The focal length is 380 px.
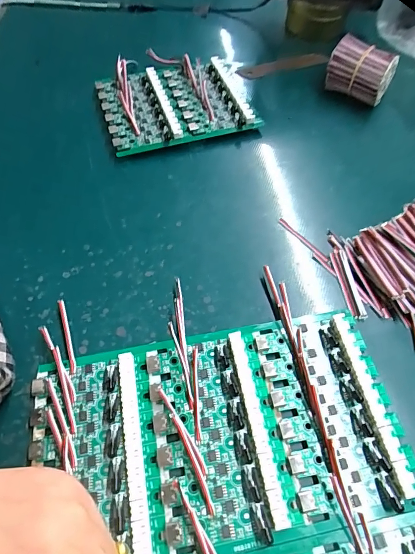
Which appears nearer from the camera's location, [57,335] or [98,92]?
[57,335]

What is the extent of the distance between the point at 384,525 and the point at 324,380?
70 mm

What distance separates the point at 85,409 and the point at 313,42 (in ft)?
1.387

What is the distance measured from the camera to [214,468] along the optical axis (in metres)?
0.187

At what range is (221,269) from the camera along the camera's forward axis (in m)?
0.254

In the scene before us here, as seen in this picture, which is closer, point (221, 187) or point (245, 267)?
point (245, 267)

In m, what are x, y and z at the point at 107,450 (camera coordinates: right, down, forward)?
(-0.051, 0.089, 0.193)

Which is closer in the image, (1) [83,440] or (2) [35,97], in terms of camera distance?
(1) [83,440]

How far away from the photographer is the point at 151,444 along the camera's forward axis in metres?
0.194

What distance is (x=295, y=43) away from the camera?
1.336 feet

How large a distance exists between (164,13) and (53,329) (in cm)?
40.4

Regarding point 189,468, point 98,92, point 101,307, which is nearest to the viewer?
point 189,468

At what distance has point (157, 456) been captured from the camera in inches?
7.49

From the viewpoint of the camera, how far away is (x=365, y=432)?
0.641 ft

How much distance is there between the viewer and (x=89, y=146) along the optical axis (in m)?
0.315

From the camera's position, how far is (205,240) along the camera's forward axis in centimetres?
26.5

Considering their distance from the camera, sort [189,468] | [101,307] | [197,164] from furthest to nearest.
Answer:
[197,164] → [101,307] → [189,468]

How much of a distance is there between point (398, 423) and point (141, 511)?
0.450ft

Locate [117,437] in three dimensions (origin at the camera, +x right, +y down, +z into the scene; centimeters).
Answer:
(-4.7, 8.3, 19.6)

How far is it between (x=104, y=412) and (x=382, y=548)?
147mm

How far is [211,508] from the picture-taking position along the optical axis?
179 mm

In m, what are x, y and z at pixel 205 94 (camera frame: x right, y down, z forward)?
(-0.002, -0.162, 0.336)

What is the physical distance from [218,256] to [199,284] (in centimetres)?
2.6
